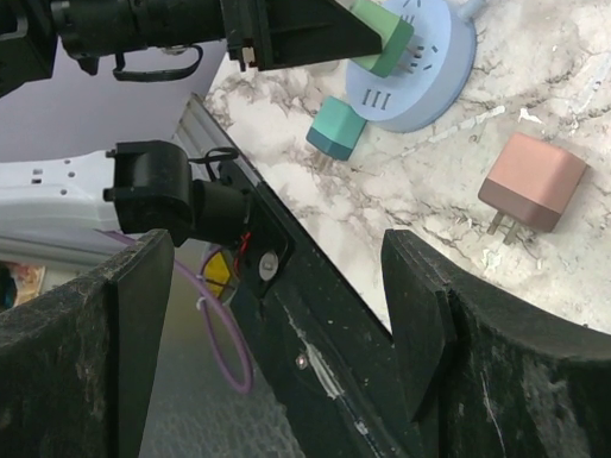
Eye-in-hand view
Along the image's vertical axis, the green plug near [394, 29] is displaced from the round blue socket hub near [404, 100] in this direction: up.
To align with the gripper, the round blue socket hub must be shifted in the image frame to the left.
As seen in the photo, from the gripper the green plug is off to the right.
